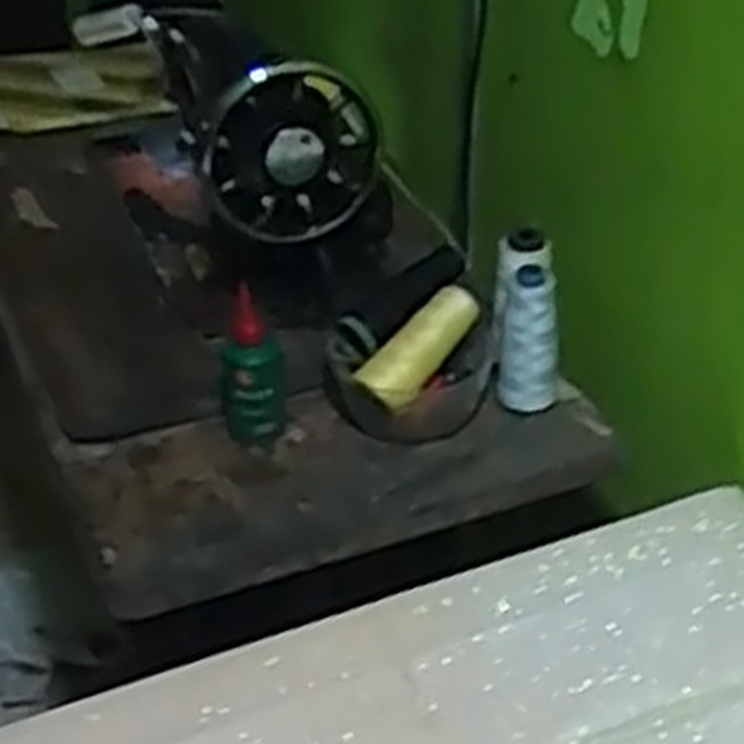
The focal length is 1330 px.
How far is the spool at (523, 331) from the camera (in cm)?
102.0
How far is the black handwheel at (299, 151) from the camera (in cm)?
99.0
